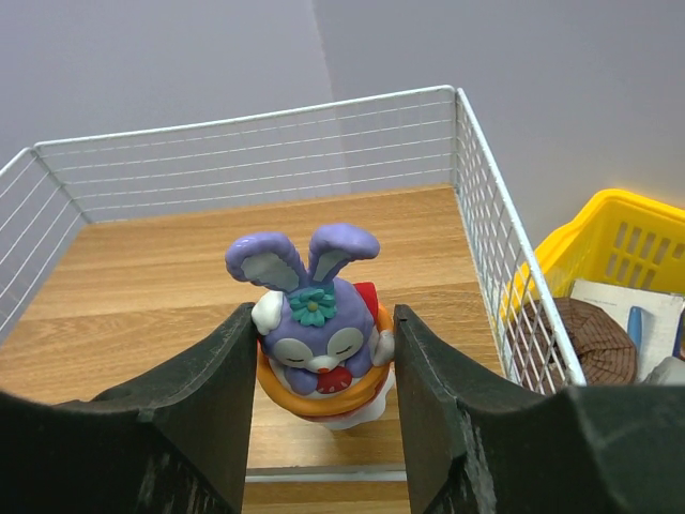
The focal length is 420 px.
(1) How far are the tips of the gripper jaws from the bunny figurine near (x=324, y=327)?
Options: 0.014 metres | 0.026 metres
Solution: 0.026 metres
